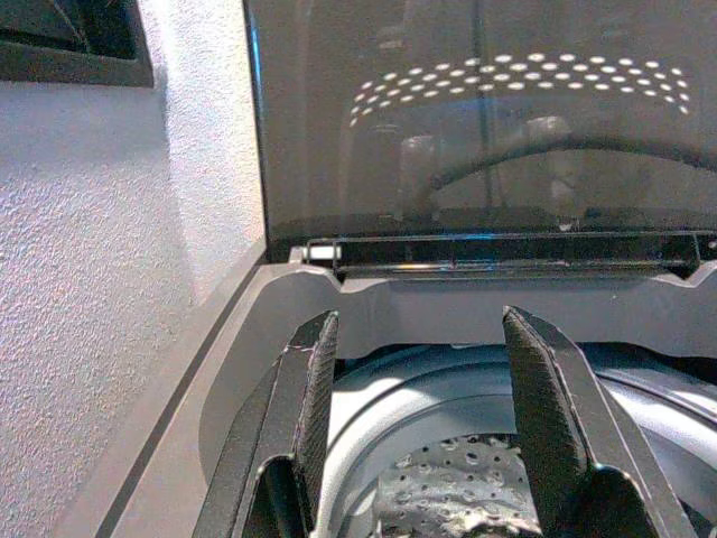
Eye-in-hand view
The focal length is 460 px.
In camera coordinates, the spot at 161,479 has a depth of 0.20m.
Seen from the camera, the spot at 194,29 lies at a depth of 0.49m.
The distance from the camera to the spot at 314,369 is 0.08m.
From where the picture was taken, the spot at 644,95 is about 0.36m away.
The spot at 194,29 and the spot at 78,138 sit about 0.19m from each other.
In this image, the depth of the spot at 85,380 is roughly 0.39m.
